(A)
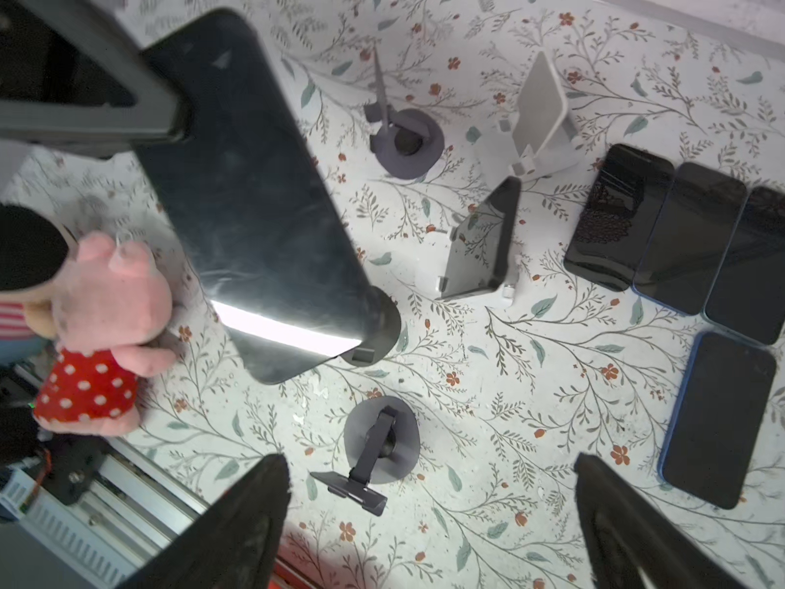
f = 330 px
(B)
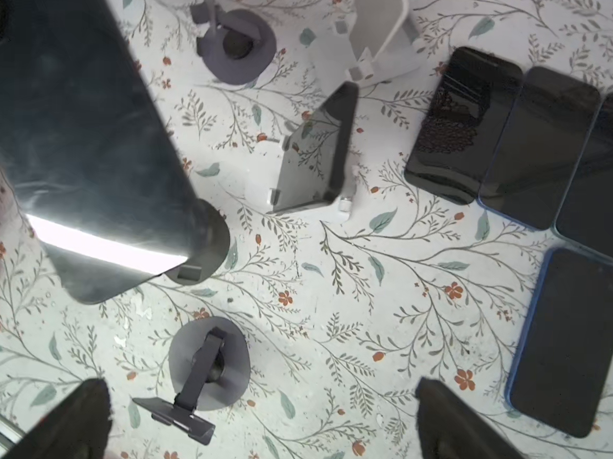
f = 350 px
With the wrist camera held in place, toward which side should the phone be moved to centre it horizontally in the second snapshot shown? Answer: left
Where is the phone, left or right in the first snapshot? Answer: right
